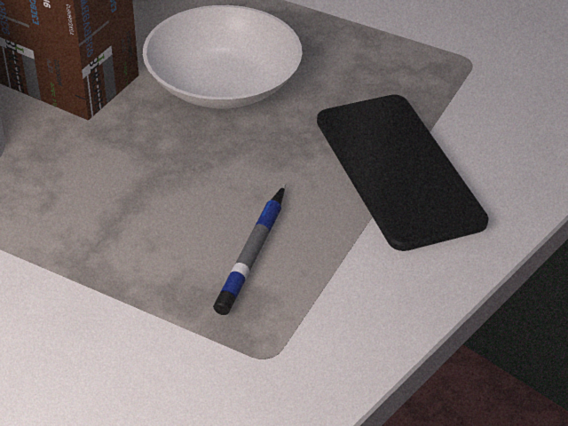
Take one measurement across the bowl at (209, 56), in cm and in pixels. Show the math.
Real span ≈ 12.0 cm
Edge pixels: (143, 56), (301, 56)
Apparent span = 301 - 143 = 158 px
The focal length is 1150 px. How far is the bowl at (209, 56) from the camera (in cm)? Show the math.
Depth = focal length * real span / apparent span = 1150 * 12.0 / 158 = 87.3 cm
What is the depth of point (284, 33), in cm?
90.0
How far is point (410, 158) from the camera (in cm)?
82.5
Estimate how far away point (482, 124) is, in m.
0.868
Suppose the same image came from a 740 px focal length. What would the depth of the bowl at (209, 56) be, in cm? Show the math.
Depth = focal length * real span / apparent span = 740 * 12.0 / 158 = 56.2 cm
